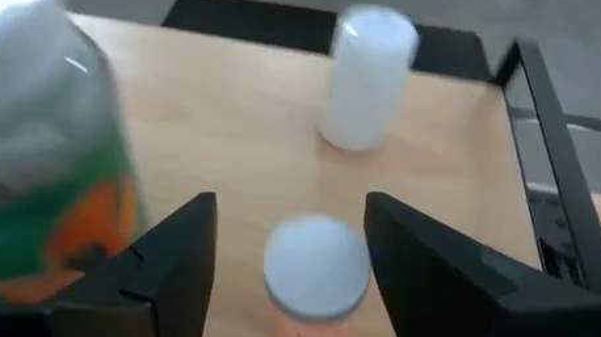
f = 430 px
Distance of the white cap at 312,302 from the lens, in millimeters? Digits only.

107

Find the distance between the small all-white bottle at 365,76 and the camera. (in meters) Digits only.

0.178

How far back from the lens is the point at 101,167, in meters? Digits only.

0.105

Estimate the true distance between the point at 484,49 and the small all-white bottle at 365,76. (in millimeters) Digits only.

2083

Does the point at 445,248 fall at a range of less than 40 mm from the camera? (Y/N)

N

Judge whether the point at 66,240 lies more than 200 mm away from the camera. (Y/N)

N

